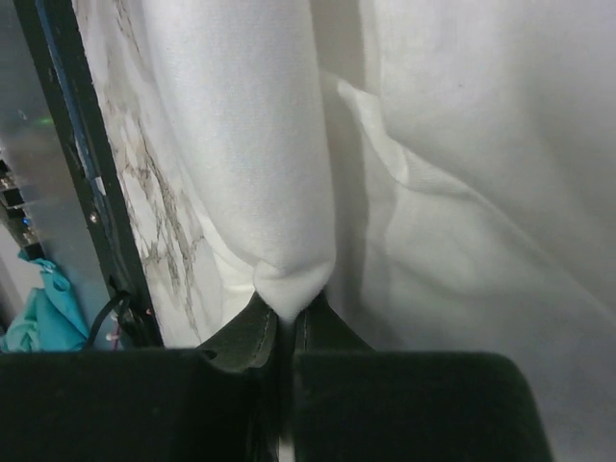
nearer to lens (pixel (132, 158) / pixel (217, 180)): Pixel (217, 180).
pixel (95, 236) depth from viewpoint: 38 cm.
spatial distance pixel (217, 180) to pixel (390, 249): 5 cm.
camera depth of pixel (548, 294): 8 cm.
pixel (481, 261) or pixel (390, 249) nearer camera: Pixel (481, 261).
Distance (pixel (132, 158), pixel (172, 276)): 9 cm.
